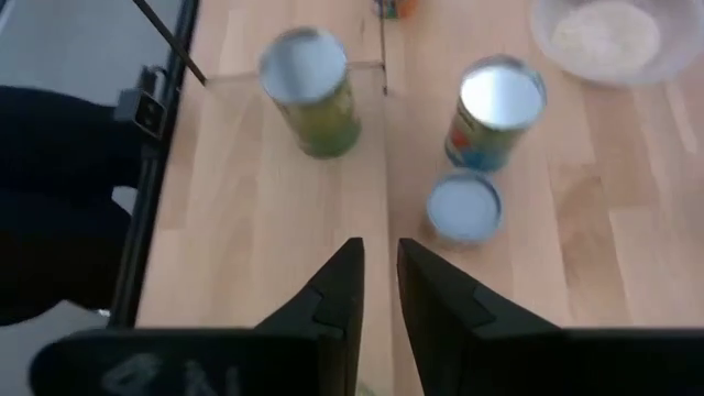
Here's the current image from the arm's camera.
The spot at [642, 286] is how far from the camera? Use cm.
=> 31.1 cm
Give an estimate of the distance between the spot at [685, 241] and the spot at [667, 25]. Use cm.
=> 22.3 cm
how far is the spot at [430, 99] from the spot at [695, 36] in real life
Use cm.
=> 25.1 cm
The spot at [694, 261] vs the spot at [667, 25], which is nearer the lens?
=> the spot at [694, 261]
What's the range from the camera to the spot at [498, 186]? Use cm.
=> 35.8 cm
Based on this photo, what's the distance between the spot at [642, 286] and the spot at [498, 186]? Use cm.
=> 14.9 cm
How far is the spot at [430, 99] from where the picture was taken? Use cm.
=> 40.2 cm
